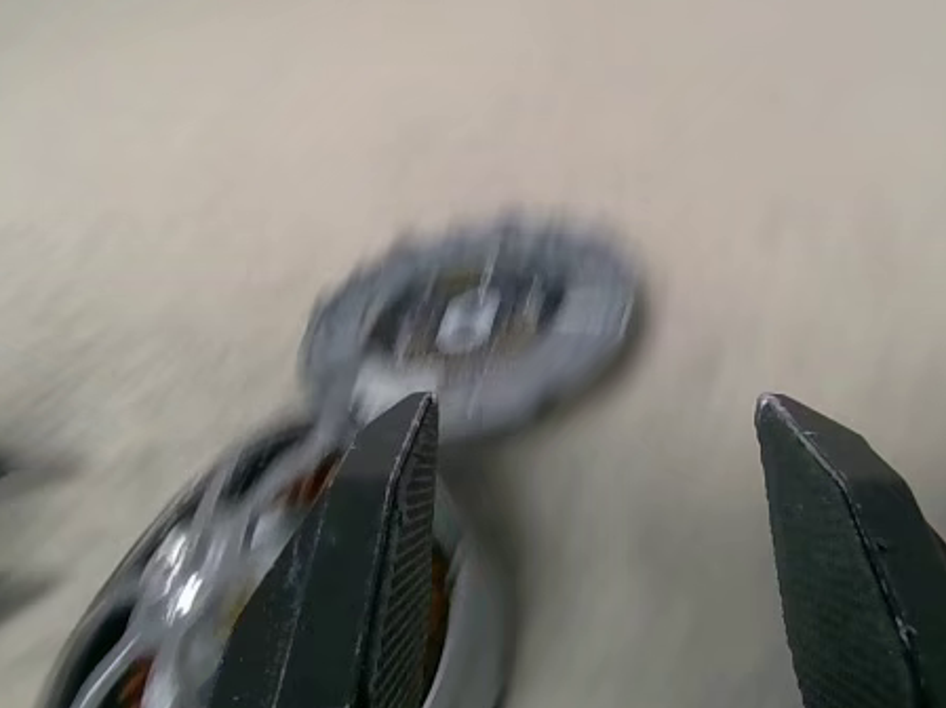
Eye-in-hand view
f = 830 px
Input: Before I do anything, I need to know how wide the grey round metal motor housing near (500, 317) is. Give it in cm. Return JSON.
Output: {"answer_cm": 8.6}
